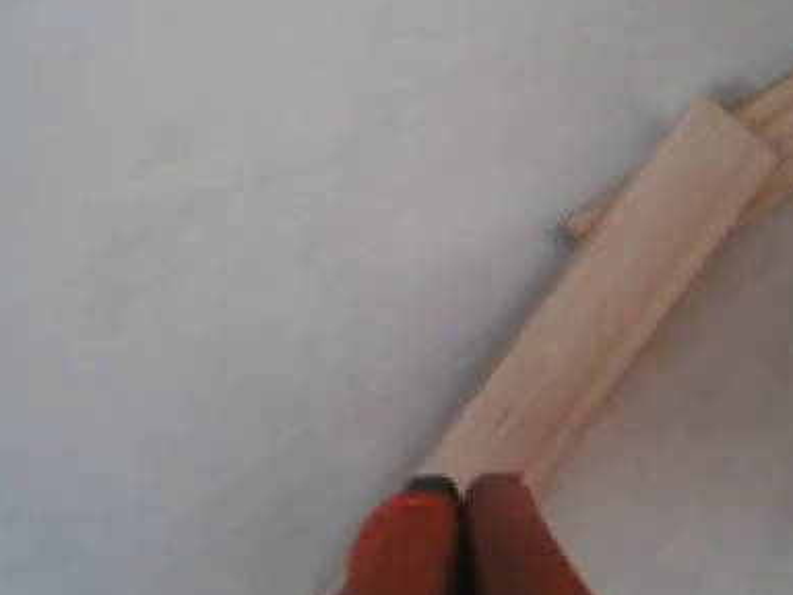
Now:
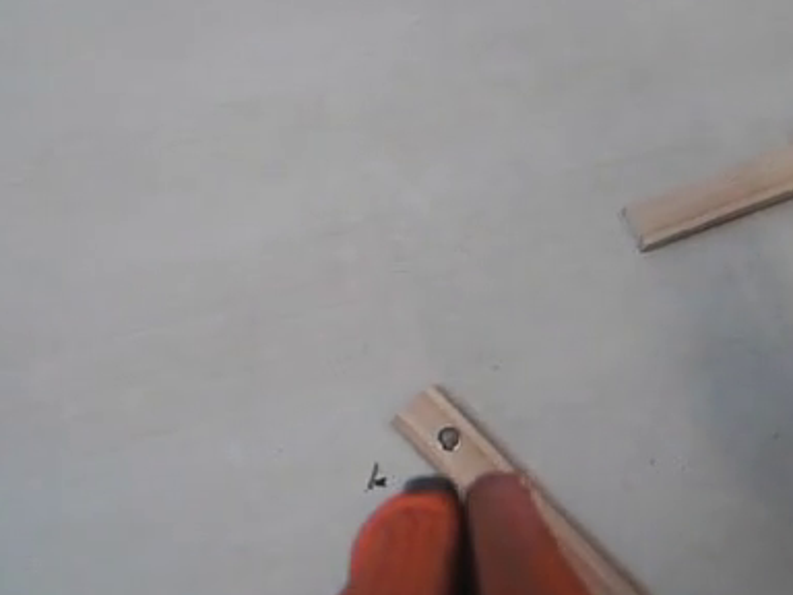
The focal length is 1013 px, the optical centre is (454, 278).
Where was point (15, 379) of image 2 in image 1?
out of view
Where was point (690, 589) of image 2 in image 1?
out of view
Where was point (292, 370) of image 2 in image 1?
out of view
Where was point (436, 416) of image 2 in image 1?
out of view
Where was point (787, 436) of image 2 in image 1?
out of view
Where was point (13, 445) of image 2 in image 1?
out of view
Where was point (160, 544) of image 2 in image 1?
out of view
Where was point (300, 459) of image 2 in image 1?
out of view
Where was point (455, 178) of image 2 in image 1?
out of view
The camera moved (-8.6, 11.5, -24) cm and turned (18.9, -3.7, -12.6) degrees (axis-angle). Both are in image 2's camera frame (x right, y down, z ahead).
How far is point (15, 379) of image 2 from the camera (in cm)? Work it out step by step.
Match in image 1: out of view, so can't triangulate
Depth ≈ 31.8 cm
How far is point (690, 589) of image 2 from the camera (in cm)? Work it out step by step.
Match in image 1: out of view, so can't triangulate
Depth ≈ 33.1 cm
